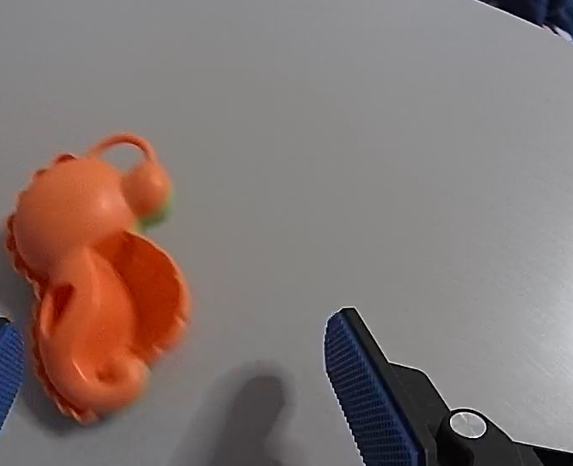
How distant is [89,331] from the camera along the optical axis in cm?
12.0

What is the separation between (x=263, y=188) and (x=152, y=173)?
0.043 metres

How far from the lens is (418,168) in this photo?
17.6cm

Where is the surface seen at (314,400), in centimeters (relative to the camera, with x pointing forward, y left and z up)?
(13.5, -0.9, -4.5)

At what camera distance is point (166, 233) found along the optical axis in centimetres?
16.2

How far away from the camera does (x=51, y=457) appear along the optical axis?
0.123 m

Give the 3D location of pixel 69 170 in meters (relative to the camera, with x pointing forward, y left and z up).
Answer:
(0.137, 0.061, 0.017)

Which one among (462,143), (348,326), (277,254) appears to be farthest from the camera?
(462,143)

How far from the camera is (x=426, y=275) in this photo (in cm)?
15.5

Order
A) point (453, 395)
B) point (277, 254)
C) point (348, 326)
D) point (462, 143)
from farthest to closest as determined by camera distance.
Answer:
point (462, 143) > point (277, 254) > point (453, 395) > point (348, 326)

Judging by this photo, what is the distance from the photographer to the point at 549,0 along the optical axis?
1.171 ft

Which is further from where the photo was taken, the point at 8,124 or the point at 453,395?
the point at 8,124

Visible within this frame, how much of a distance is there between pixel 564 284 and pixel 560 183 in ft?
0.134

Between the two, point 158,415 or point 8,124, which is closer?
point 158,415

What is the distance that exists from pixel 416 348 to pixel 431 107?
0.095m

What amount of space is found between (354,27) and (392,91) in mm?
43

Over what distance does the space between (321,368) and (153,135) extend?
10.4 cm

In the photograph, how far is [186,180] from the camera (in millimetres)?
174

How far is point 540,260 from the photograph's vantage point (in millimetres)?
157

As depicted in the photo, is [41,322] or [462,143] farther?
[462,143]

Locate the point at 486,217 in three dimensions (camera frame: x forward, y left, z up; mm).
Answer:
(166, -68, 4)

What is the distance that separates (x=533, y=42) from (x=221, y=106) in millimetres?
151

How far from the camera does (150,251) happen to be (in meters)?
0.134
